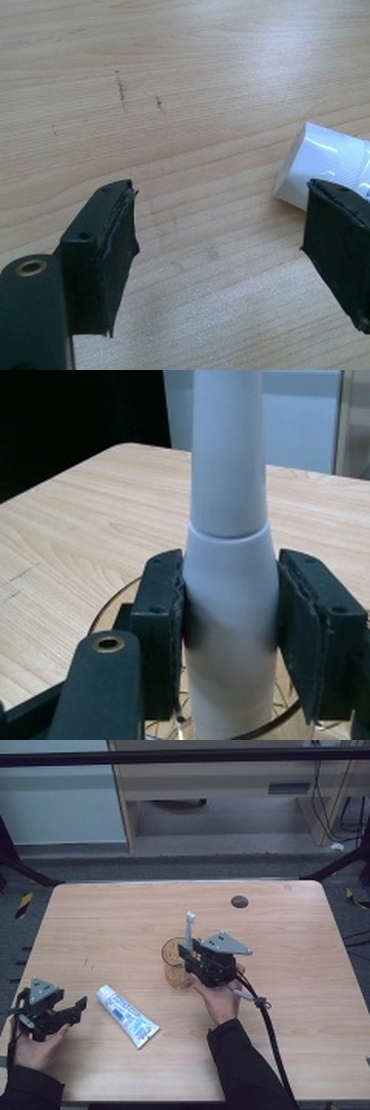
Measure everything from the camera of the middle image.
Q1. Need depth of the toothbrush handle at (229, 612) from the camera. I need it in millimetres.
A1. 89 millimetres, roughly.

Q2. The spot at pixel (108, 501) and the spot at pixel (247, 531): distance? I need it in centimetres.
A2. The distance is about 36.9 centimetres.

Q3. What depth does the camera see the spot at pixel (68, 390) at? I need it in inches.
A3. Roughly 55.4 inches.

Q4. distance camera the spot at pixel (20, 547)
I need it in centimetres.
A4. About 37.7 centimetres from the camera.

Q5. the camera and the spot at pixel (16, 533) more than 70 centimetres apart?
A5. No

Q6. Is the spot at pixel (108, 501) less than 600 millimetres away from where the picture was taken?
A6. Yes

